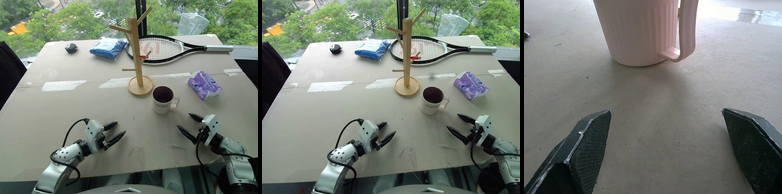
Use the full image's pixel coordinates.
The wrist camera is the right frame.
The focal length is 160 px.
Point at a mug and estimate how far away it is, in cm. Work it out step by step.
Position in the image: (641, 32)
Opposite edges: (603, 33), (695, 33)
Span in the image = 695 - 603 = 92 px
Real span ≈ 8.1 cm
Depth = focal length * real span / span in the image = 160 * 8.1 / 92 = 14.1 cm
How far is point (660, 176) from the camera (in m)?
0.085
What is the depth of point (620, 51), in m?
0.149
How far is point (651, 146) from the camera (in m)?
0.098
